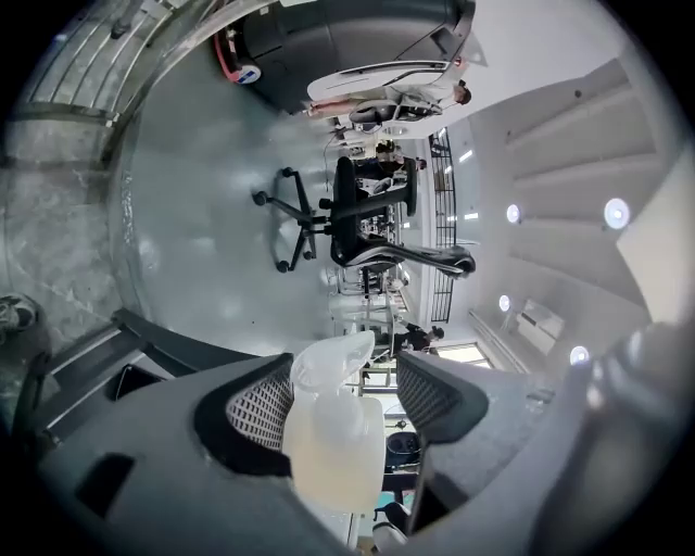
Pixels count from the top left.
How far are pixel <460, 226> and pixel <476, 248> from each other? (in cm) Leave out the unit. 106
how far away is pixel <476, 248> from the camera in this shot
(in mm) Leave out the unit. 5415
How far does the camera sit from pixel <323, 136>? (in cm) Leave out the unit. 186
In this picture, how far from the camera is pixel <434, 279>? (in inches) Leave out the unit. 230
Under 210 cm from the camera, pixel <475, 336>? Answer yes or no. No
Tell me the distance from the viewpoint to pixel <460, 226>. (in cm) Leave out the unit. 541
